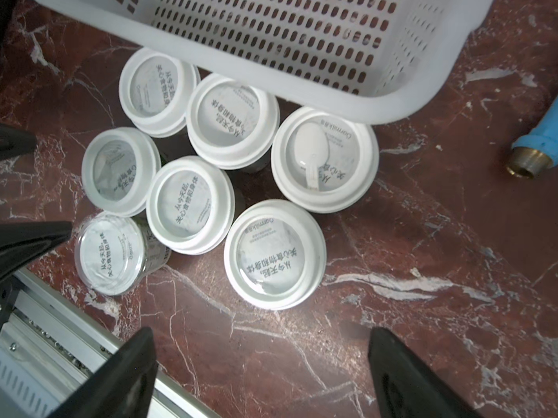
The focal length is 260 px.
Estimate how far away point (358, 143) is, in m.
0.172
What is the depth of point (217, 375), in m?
0.263
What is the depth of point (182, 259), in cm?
28.4
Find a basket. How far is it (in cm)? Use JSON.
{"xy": [346, 35], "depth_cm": 25.2}
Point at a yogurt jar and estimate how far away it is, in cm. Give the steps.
Location: (349, 169)
Endpoints: (272, 148), (374, 178)
Apparent span = sqrt((374 - 272)**2 + (178 - 148)**2) = 106 px
Physical span ~ 6.9 cm
Depth = focal length * physical span / apparent span = 260 * 6.9 / 106 = 16.9 cm
